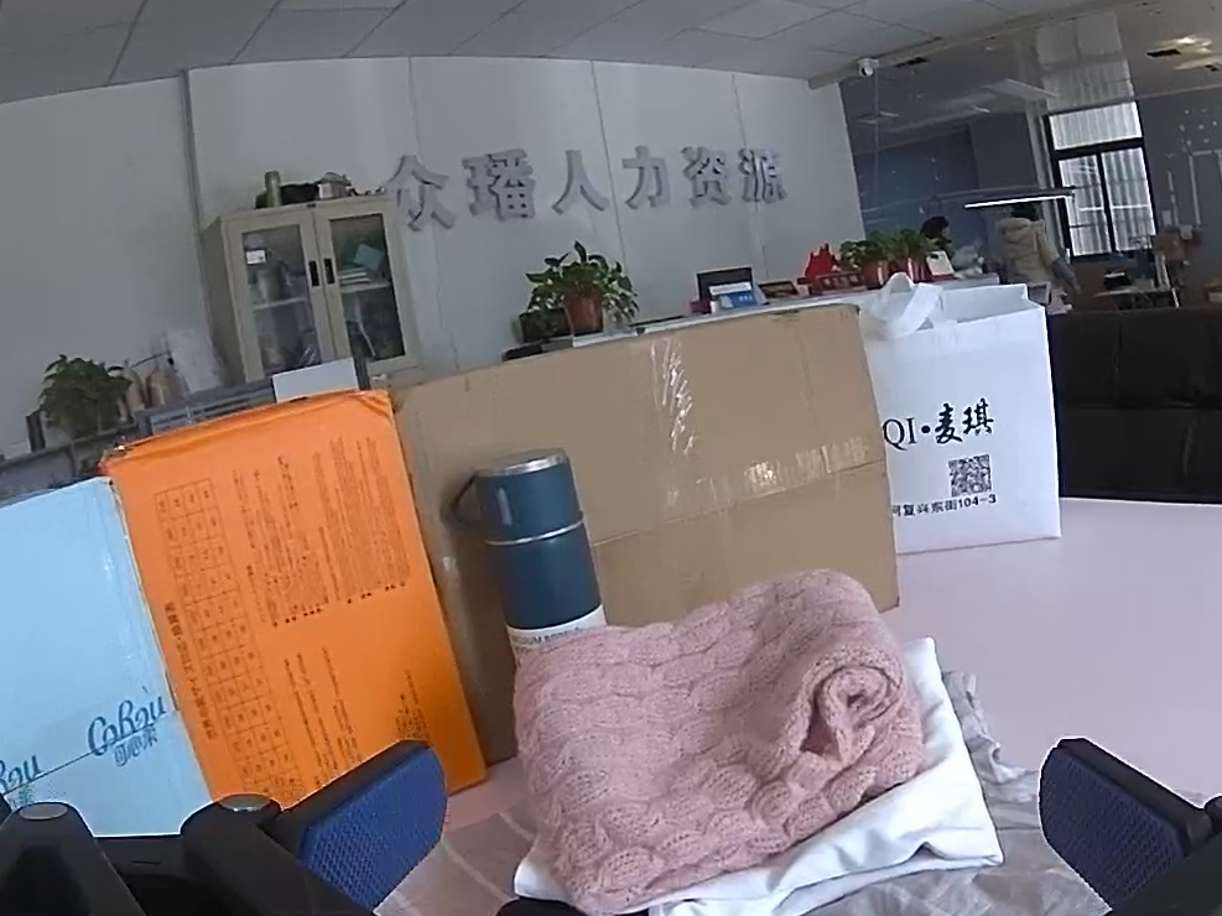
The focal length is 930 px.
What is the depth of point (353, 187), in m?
3.78
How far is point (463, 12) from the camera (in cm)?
365.4
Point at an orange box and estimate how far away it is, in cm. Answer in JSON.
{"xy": [297, 596], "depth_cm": 55.1}
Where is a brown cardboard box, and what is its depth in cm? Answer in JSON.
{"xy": [670, 472], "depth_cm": 71.4}
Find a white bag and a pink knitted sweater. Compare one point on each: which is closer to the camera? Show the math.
White bag: at (972, 435), depth ≈ 92.3 cm
Pink knitted sweater: at (717, 743), depth ≈ 45.7 cm
Compare the depths: 45.7 < 92.3
Closer to the camera: pink knitted sweater
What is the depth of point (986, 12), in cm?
477.5
